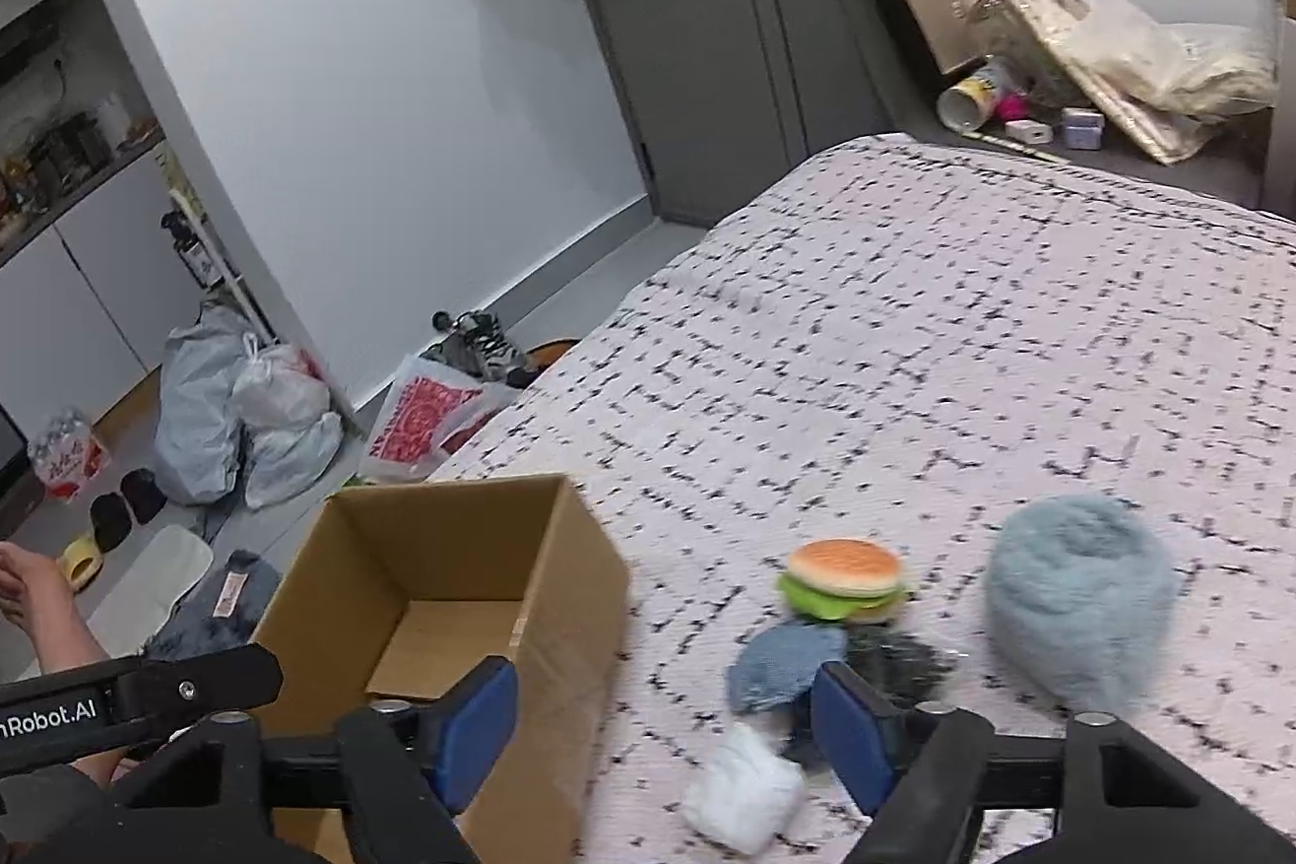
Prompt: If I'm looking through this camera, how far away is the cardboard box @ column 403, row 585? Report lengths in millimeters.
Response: Around 416 mm.

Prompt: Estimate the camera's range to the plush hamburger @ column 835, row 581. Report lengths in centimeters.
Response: About 31.4 cm.

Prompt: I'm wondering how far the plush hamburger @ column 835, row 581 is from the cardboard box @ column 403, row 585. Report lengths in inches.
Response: Around 9.9 in.

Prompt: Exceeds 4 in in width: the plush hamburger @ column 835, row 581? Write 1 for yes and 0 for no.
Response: 0

